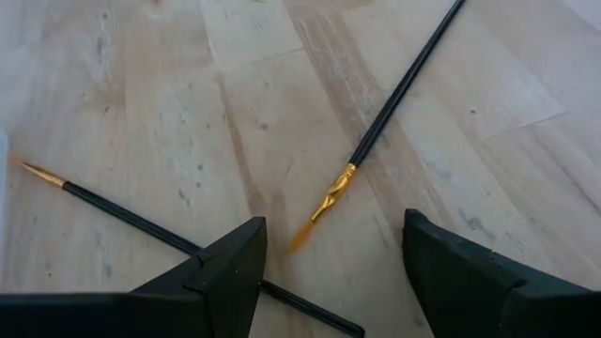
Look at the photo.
Q1. What's the depth to the spot at pixel (577, 84)?
A1. Looking through the camera, the spot at pixel (577, 84) is about 13.3 cm away.

Q2. Can you tell if the gold ferrule at (340, 186) is more than 23 cm away from the camera? Write 1 for yes and 0 for no.
A2. 0

Q3. Can you tell if the spot at pixel (136, 71) is closer to the camera than the spot at pixel (81, 14)? Write 1 for yes and 0 for no.
A3. 1

Q4. Looking at this photo, is the spot at pixel (164, 64) or the spot at pixel (353, 245) farther from where the picture was taken?
A4. Given the spot at pixel (164, 64) and the spot at pixel (353, 245), the farther one from the lens is the spot at pixel (164, 64).

Q5. In this picture, how far from the camera is the spot at pixel (513, 149)?
A5. The camera's distance to the spot at pixel (513, 149) comes out to 12.1 cm.

Q6. Guess how far the spot at pixel (562, 146) is from the lens.
A6. Seen from the camera, the spot at pixel (562, 146) lies at a depth of 12.0 cm.

Q7. Measure the straight-line distance from the spot at pixel (513, 149) to the gold ferrule at (340, 186).
A7. The vector from the spot at pixel (513, 149) to the gold ferrule at (340, 186) has a length of 7.1 cm.

